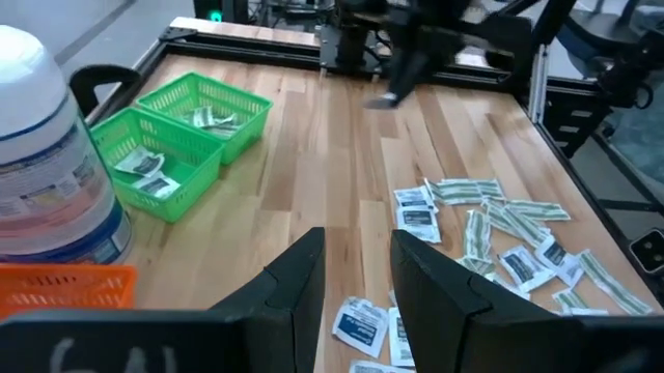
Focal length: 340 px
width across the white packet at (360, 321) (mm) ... 50
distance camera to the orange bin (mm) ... 294
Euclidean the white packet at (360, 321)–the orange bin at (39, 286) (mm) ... 295
